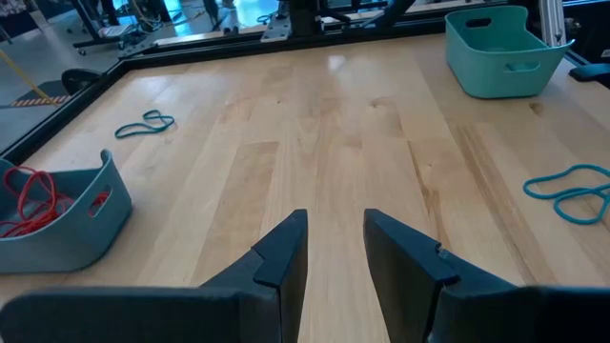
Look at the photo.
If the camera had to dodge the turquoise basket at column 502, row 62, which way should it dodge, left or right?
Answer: Left
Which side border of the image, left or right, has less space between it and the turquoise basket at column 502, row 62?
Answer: Right
